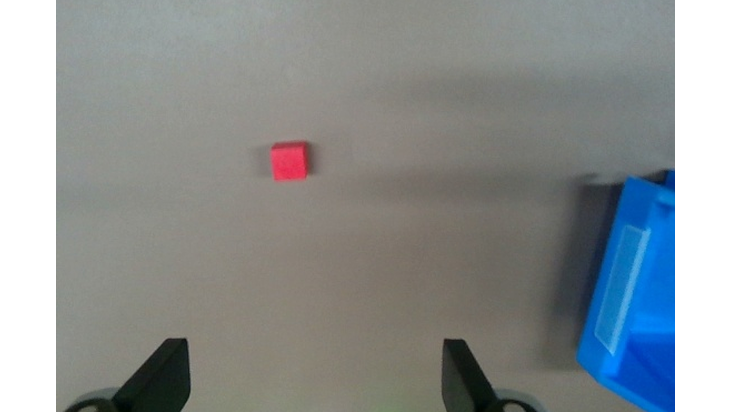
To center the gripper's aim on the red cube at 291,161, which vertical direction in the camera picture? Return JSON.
{"estimate": "up"}
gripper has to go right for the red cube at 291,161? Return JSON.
{"estimate": false}
